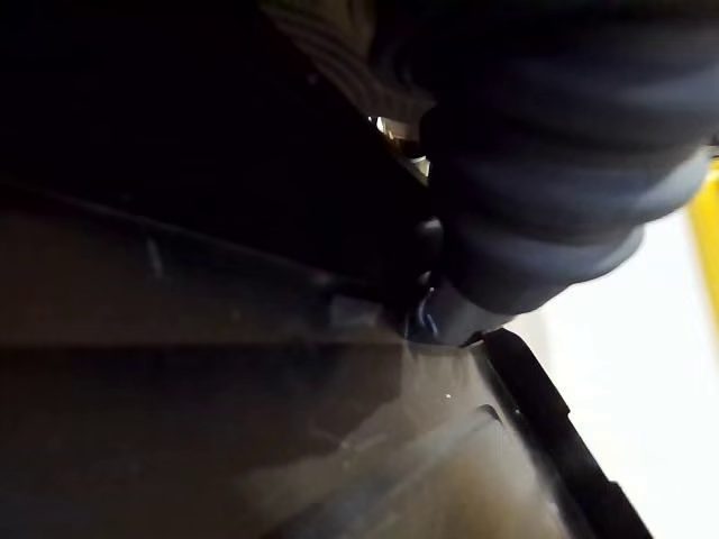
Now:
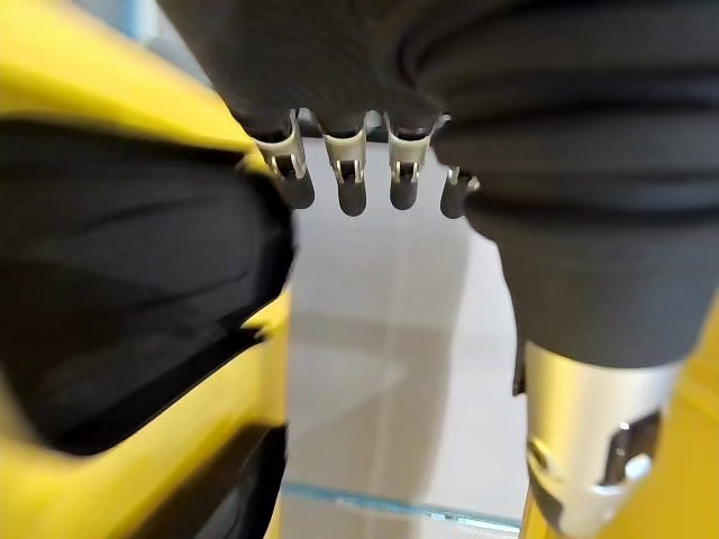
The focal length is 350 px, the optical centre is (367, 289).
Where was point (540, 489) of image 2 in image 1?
on the gripper
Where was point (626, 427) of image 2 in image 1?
moved
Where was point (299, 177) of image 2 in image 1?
moved
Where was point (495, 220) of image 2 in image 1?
on the gripper
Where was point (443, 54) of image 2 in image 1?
on the gripper
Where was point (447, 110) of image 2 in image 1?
on the gripper
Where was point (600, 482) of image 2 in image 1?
moved
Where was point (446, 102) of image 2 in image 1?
on the gripper
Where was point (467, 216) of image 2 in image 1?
on the gripper
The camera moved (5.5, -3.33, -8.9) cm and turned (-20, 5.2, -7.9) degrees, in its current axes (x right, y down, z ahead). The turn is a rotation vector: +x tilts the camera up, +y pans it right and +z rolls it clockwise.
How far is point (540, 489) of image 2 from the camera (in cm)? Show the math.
In image 1: it moves with the camera, so can't triangulate
Estimated depth ≈ 8.9 cm
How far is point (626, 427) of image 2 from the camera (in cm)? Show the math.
In image 1: it moved, so can't triangulate
Estimated depth ≈ 7.1 cm
